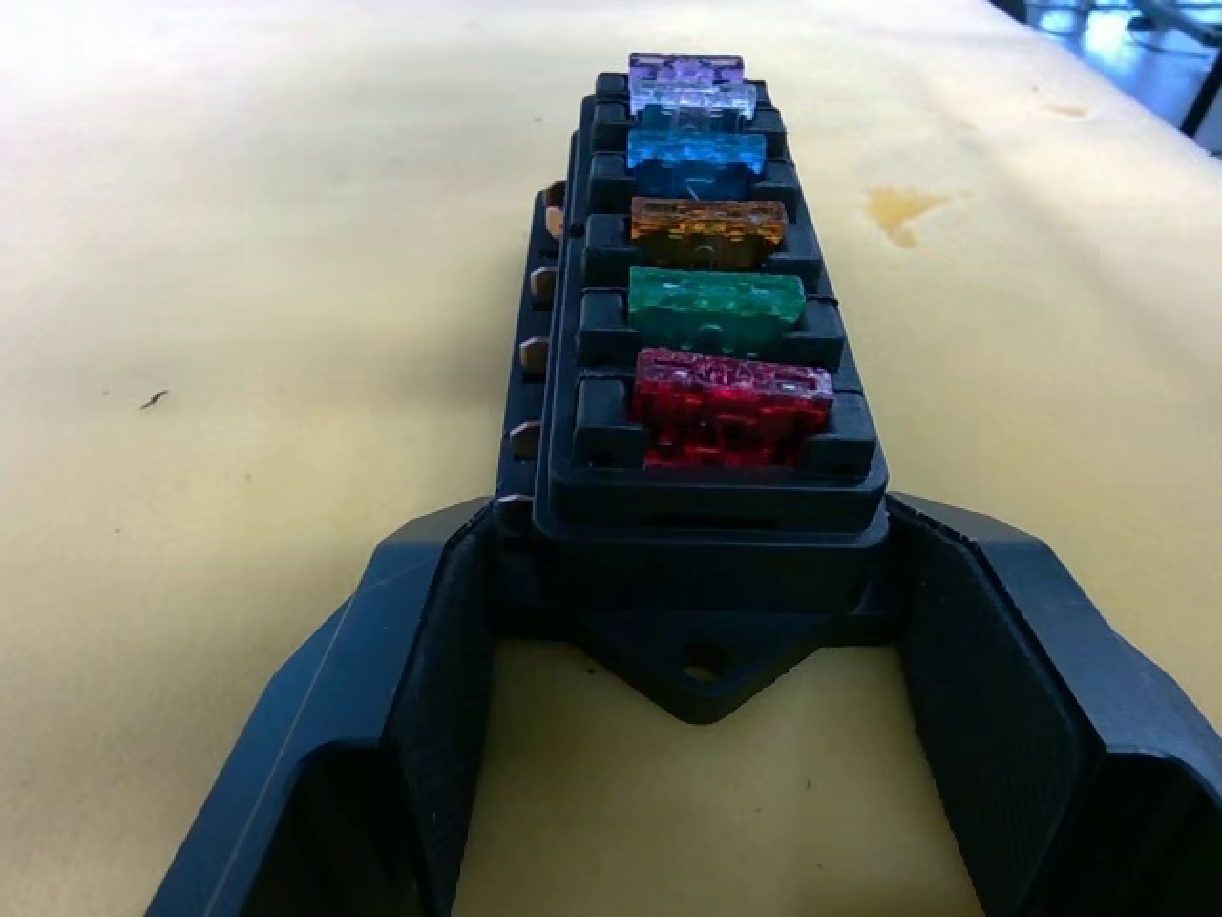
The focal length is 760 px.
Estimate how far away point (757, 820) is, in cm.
8.1
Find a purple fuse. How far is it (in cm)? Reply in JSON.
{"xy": [669, 67], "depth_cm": 13.9}
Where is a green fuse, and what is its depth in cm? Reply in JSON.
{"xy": [684, 310], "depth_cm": 9.2}
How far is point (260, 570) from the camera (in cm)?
10.0
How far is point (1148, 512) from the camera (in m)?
0.110
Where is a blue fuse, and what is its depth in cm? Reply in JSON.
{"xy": [676, 163], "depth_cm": 11.8}
